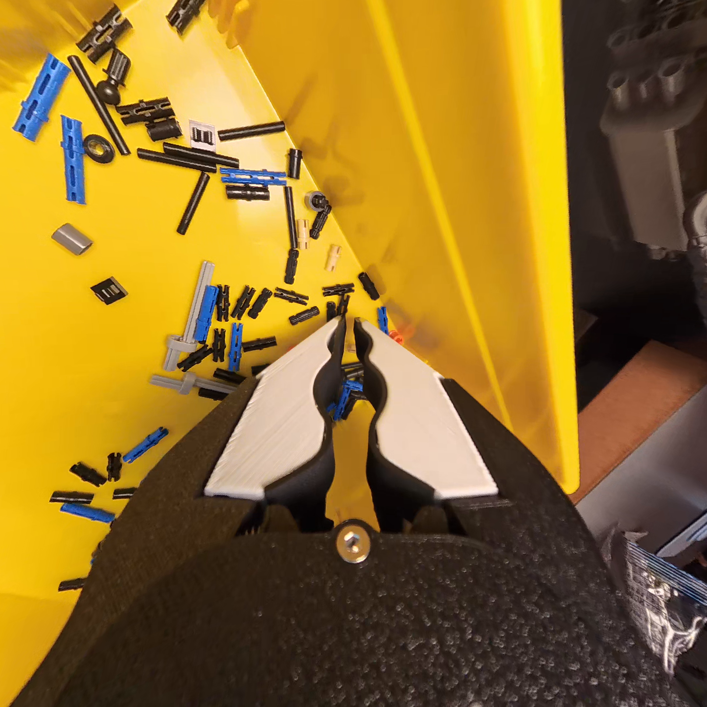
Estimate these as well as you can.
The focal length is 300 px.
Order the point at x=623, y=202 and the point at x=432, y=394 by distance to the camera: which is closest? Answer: The point at x=432, y=394.
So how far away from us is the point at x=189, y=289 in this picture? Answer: 12.4 cm.
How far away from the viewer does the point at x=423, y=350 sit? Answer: 15.5 cm.
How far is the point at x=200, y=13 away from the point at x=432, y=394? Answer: 13.6 cm.
